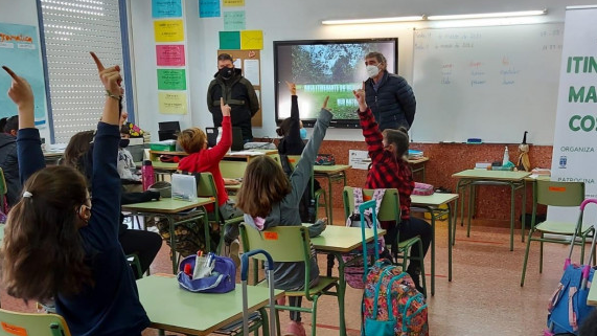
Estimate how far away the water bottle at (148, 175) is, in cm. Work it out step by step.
Opposite edges: (147, 159), (148, 189)
Actual size ≈ 23.5 cm
Size in pixels = √((148 − 147)² + (189 − 159)²) = 30 px
Focal length ≈ 650 px
Depth = focal length × actual size / size in pixels = 650 × 23.5 / 30 = 509.2 cm
